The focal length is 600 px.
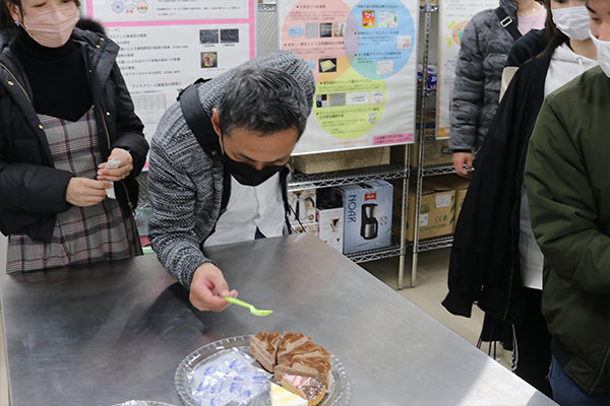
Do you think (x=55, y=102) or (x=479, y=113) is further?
(x=479, y=113)

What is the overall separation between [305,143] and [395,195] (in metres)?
0.85

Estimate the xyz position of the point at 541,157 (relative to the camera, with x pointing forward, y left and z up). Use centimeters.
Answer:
(136, -53, 10)

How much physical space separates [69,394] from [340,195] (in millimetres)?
2534

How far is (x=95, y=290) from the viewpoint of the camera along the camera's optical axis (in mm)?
1545

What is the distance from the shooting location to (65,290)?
1.54 meters

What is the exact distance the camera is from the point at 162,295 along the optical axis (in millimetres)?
1530

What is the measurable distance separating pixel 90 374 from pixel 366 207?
2507 mm

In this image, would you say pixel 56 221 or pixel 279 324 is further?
pixel 56 221

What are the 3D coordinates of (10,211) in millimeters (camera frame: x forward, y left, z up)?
(1767, 863, -25)

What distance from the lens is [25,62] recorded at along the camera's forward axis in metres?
1.81

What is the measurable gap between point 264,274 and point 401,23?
2.14 m

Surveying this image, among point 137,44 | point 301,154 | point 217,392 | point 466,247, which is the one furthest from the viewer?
point 301,154

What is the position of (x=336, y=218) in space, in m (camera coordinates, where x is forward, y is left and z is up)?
(3.47, -0.18, -0.09)

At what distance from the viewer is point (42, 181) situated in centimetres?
171

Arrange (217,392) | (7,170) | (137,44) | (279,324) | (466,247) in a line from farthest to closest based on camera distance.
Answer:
1. (137,44)
2. (466,247)
3. (7,170)
4. (279,324)
5. (217,392)

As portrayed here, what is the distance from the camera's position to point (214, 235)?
186 cm

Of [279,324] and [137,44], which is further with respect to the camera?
[137,44]

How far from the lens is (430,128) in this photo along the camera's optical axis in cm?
359

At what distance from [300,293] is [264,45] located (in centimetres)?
187

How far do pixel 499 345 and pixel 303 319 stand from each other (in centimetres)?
195

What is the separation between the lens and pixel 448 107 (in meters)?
3.51

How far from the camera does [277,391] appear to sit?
3.66ft
